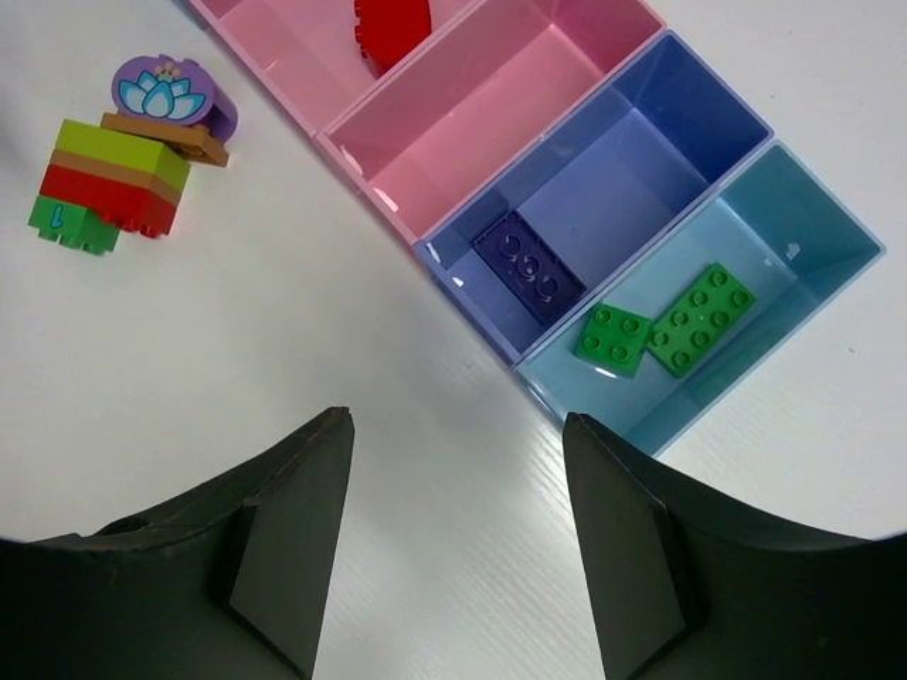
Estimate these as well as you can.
### The dark blue brick near (529,265) sits on which side of the fingers, left or right?
A. left B. right
B

### Tell me how far into the scene the dark blue brick near (529,265) sits, measured from the camera.
A. 324 mm B. 162 mm C. 81 mm
A

